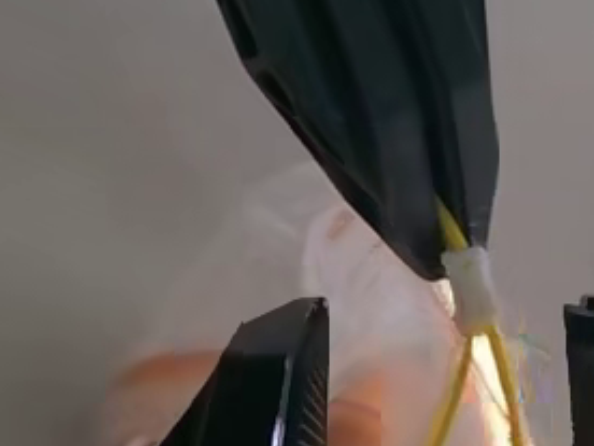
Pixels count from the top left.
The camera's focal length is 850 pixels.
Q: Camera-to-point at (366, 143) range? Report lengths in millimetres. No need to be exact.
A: Its depth is about 111 mm.
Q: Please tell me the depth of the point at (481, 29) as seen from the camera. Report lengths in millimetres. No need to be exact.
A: Around 114 mm.
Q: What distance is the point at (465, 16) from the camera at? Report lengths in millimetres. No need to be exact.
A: I'd estimate 112 mm.
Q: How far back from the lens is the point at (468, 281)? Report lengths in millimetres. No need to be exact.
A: 121 mm from the camera.
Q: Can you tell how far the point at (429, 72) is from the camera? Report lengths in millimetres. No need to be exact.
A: Roughly 111 mm from the viewpoint.
